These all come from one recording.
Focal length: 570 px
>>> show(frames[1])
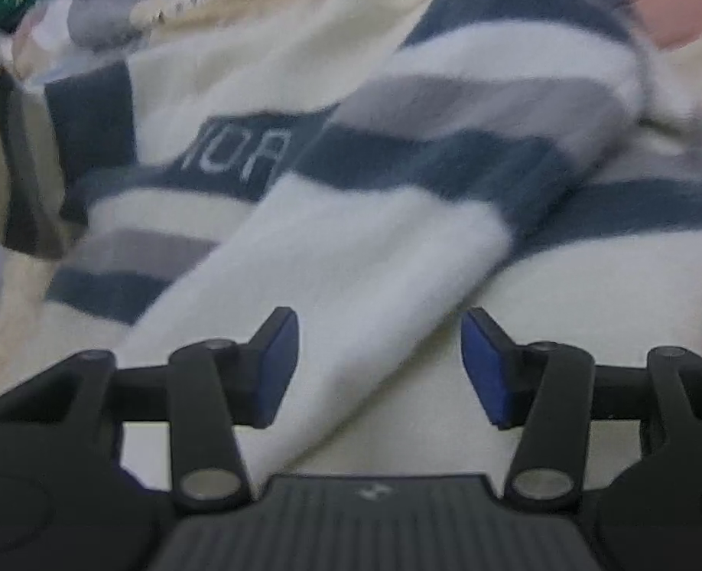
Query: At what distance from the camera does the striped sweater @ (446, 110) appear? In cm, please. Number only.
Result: 25.7
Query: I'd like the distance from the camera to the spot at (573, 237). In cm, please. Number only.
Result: 19.3
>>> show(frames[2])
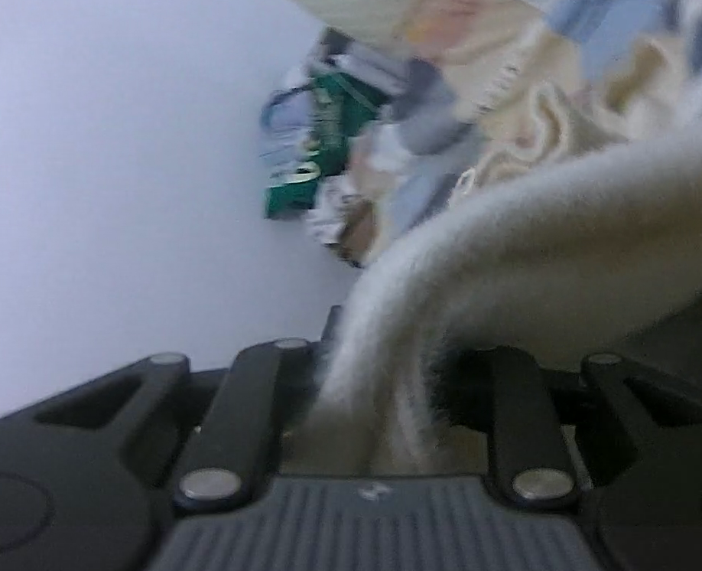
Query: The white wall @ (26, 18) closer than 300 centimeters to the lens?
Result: yes
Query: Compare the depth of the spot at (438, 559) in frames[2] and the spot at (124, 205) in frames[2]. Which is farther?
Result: spot at (124, 205) in frames[2]
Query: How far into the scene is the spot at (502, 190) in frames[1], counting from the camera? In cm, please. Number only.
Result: 20.9
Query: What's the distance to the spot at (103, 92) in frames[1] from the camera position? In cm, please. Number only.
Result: 48.0
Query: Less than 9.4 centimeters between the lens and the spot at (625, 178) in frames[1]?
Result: no
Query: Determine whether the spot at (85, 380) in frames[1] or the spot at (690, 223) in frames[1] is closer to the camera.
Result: spot at (85, 380) in frames[1]
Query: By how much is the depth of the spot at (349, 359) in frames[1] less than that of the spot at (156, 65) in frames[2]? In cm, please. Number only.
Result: 151.2
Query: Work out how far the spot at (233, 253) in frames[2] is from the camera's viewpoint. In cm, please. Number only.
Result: 165.1
